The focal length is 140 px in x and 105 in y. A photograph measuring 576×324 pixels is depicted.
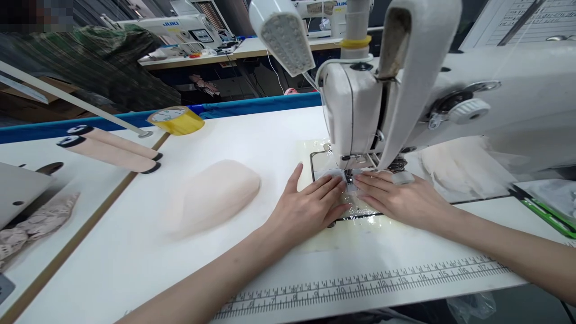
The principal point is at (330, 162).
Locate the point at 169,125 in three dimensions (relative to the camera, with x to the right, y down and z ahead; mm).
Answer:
(-425, -129, 380)

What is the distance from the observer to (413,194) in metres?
0.184

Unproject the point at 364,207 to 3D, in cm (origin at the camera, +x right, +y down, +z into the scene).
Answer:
(5.6, 9.8, 23.5)

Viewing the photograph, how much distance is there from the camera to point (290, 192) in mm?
214

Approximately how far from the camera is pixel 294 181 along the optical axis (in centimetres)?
22.0

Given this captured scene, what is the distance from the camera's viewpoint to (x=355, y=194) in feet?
0.811

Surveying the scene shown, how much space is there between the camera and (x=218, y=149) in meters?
0.345

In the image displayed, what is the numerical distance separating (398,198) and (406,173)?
7.0 cm

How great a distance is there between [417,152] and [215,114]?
0.673 m

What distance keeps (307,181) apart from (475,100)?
248mm

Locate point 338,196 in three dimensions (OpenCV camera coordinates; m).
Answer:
(0.012, 0.070, 0.226)

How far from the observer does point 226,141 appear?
1.179 feet

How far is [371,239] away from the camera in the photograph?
0.203 metres

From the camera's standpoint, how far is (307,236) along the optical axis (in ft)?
0.615

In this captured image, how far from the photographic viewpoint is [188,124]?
1.248 ft
